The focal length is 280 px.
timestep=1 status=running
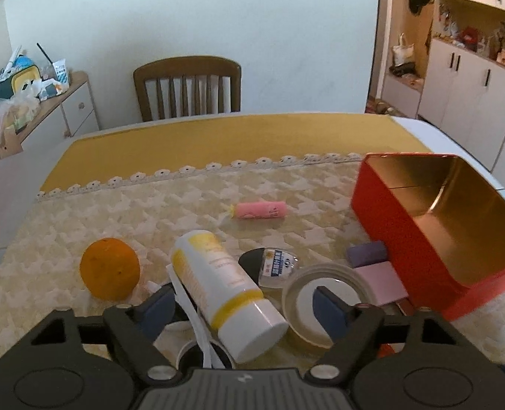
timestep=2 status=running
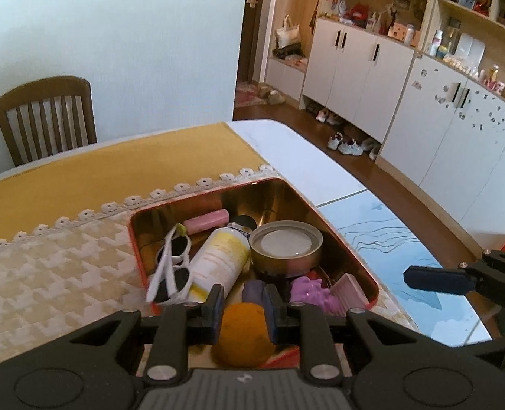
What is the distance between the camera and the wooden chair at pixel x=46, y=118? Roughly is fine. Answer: About 84 cm from the camera.
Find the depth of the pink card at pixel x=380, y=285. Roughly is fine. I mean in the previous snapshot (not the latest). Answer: 22 cm or so.
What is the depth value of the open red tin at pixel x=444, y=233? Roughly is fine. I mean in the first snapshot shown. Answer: Close to 30 cm.
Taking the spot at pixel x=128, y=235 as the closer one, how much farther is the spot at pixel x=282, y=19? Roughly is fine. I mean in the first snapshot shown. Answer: The spot at pixel x=282, y=19 is farther by 69 cm.
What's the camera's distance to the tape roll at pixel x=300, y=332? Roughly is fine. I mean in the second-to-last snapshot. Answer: The tape roll at pixel x=300, y=332 sits about 18 cm away.
